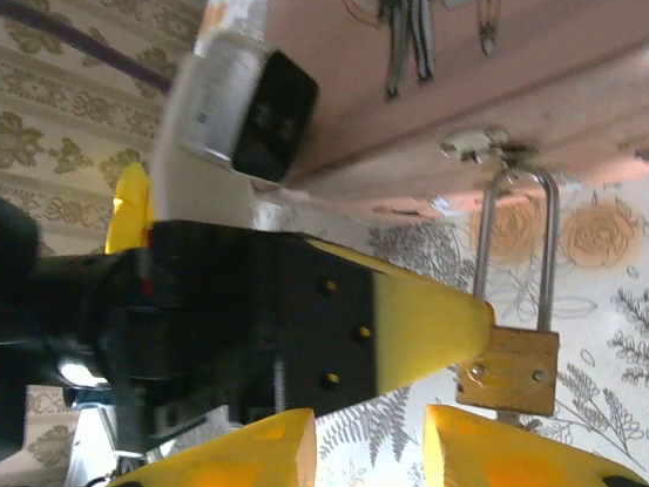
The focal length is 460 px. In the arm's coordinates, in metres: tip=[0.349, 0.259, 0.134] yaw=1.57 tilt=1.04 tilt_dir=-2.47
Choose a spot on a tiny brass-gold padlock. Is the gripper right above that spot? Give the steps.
Tiny brass-gold padlock: pixel (509, 373)
Where the gripper would land: (529, 416)
Gap right in the image ≈ -0.002 m
Gap up in the image ≈ 0.013 m
Image right, in the arm's axes = (cos(yaw), sin(yaw)) = (cos(1.57), sin(1.57)) = (0.001, 1.000)
Image up, in the arm's axes = (-sin(yaw), cos(yaw)) = (-1.000, 0.001)
Move = gap right · image right + gap up · image up = -0.002 · (0.001, 1.000) + 0.013 · (-1.000, 0.001) = (-0.013, -0.002) m
Goal = tip + move = (0.349, 0.259) + (-0.013, -0.002) = (0.336, 0.257) m
Length of the move = √((-0.013)² + (-0.002)²) = 0.013 m
Lined up (within 0.02 m)? 0.013 < 0.02, so yes
